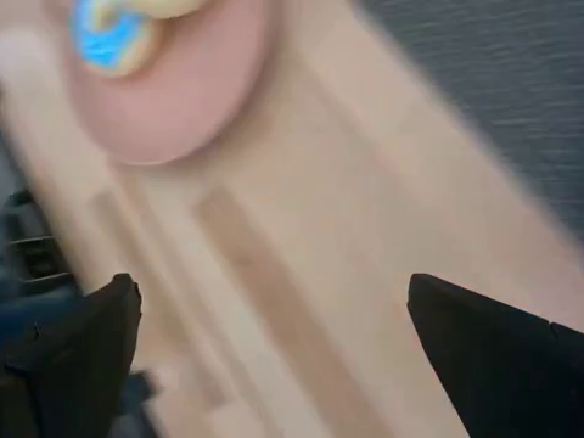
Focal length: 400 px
Question: If the gripper visits the blue donut seen at (104, 46) and then comes home, is the homeward part of the trip rightward as seen from the wrist camera?
Answer: yes

Question: Taking leftward in the camera view as positive, is the sideways position of the blue donut seen at (104, 46) minus that of the gripper negative or positive?
Answer: positive

Question: Would the pink plate seen at (157, 113) sit on the right once the photo is rotated through 180 degrees?
Answer: yes

